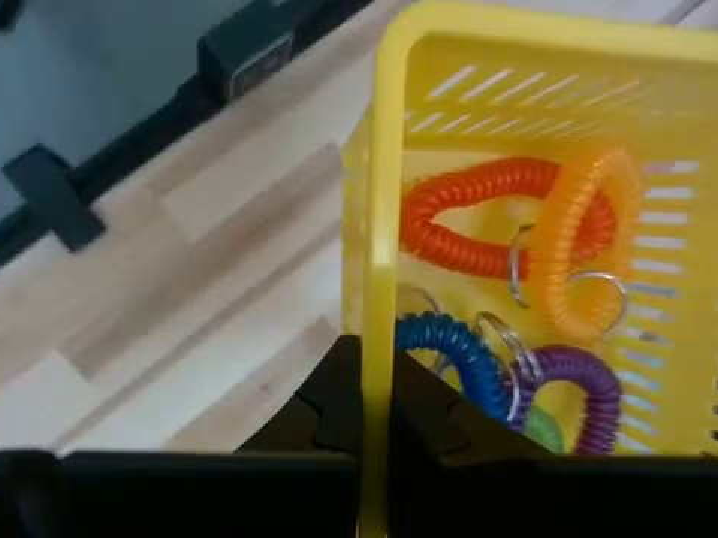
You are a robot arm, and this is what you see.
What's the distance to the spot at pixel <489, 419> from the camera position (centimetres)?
6.9
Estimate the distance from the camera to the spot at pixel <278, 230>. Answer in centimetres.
31.0
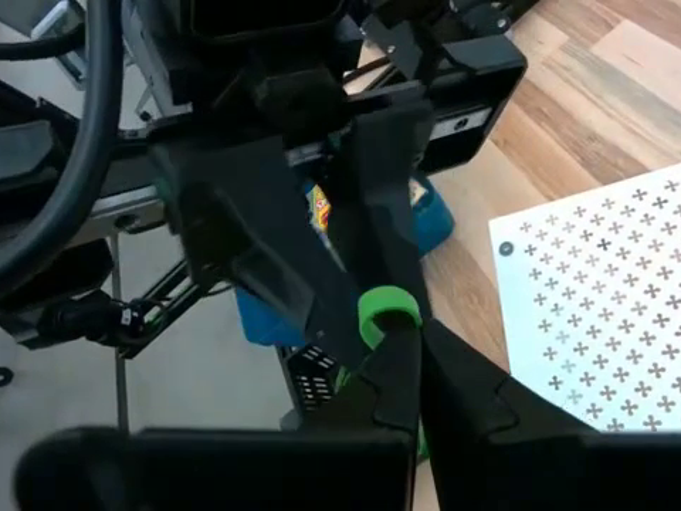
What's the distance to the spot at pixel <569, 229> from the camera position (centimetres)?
26.6
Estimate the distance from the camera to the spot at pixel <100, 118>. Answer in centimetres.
10.2
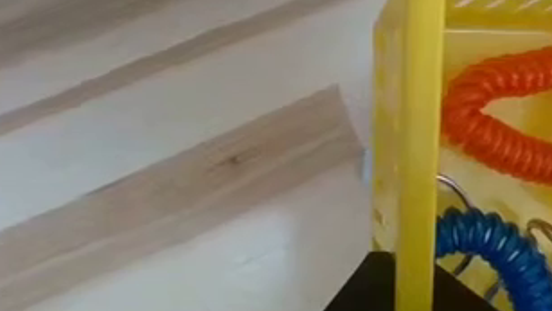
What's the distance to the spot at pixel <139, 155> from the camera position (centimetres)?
26.9
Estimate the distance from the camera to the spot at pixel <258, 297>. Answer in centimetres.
29.0
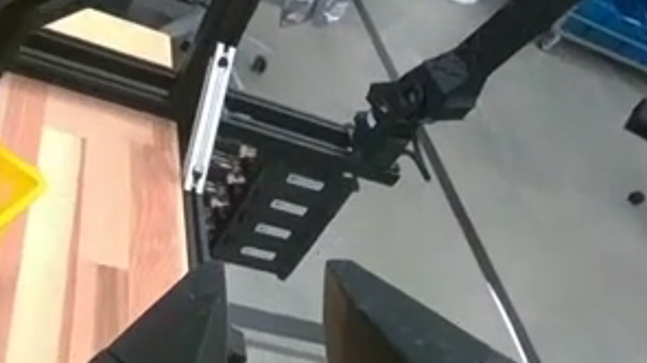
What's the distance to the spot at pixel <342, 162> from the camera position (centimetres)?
85.6
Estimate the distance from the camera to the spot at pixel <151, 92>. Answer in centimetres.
74.7
